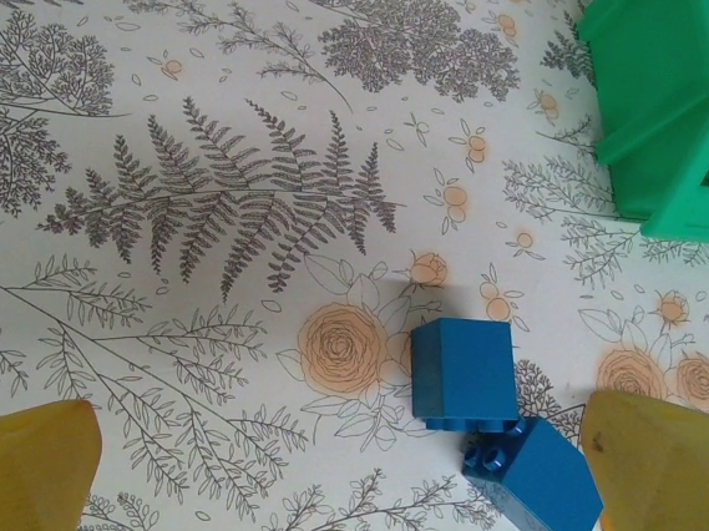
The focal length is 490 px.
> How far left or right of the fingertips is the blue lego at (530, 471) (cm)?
About 7.3 centimeters right, I think.
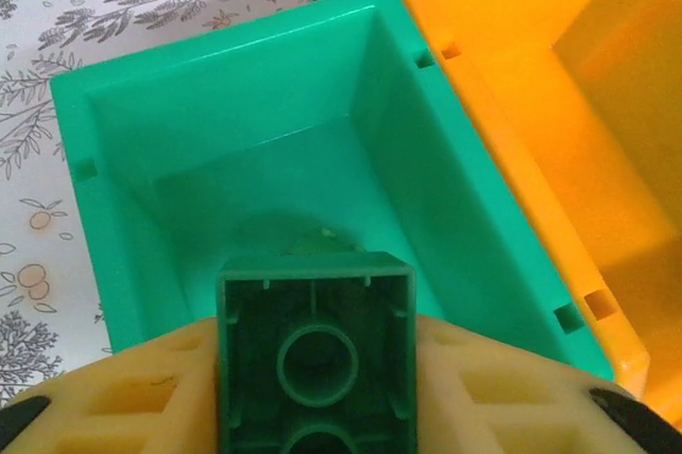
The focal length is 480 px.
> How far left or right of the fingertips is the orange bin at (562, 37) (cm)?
About 12.8 centimeters right, I think.
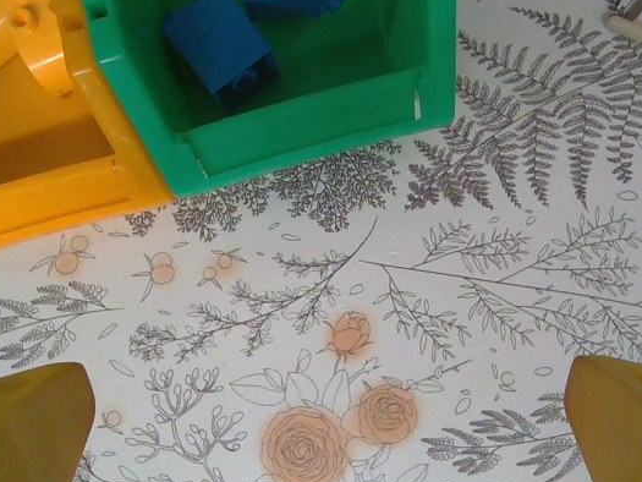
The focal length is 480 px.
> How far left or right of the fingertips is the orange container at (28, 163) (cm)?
About 14.3 centimeters left, I think.
